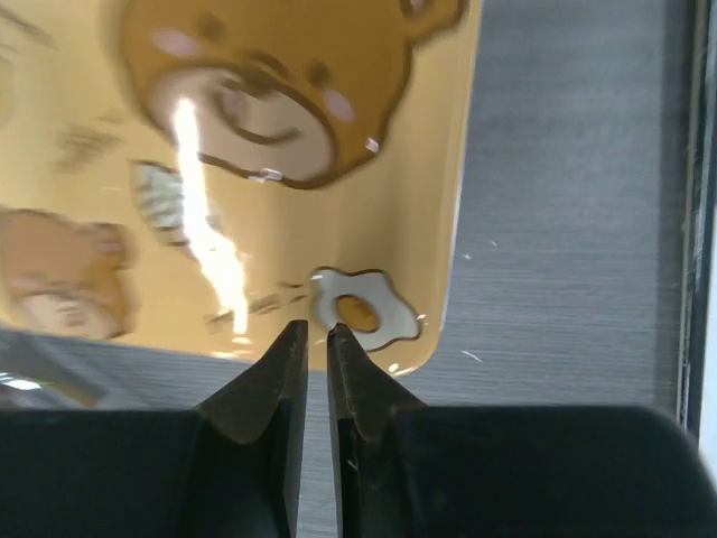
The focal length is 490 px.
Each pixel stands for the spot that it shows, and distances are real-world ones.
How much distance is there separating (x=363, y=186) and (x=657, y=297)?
0.139 m

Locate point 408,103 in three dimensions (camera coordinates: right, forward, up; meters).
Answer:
(0.012, 0.117, 0.040)

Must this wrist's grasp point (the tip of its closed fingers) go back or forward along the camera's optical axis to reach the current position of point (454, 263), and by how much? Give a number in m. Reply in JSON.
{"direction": "forward", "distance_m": 0.055}

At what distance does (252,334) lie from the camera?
159 mm

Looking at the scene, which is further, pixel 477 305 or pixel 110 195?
pixel 477 305

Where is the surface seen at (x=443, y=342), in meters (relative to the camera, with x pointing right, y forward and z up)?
(0.038, 0.223, -0.033)

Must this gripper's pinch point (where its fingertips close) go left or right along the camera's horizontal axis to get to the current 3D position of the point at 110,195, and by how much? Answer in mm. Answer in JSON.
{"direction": "left", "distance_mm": 62}

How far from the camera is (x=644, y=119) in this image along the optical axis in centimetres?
16.8

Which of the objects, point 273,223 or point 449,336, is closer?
point 273,223

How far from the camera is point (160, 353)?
0.836 ft

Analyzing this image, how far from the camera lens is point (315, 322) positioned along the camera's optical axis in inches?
5.97

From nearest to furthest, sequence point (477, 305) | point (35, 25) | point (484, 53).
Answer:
1. point (35, 25)
2. point (484, 53)
3. point (477, 305)

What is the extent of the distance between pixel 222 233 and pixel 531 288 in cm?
12.8

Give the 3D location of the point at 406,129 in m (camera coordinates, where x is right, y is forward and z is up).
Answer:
(0.011, 0.120, 0.034)

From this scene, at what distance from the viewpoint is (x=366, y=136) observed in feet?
0.402

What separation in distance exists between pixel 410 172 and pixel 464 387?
0.140 metres

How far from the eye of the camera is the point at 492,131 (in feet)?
0.579

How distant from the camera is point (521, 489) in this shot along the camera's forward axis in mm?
32

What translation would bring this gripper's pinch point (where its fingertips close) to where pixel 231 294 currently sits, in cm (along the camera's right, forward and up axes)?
(-2.7, 0.3, 1.2)

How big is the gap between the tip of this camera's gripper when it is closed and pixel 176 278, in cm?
4.8

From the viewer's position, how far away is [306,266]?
142 millimetres

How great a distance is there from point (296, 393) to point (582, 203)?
0.441 feet

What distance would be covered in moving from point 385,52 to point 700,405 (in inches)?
7.83

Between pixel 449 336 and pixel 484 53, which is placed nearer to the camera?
pixel 484 53

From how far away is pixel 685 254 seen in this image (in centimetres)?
18.5

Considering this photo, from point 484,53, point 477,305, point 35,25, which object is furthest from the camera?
point 477,305

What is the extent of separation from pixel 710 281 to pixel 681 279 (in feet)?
0.060
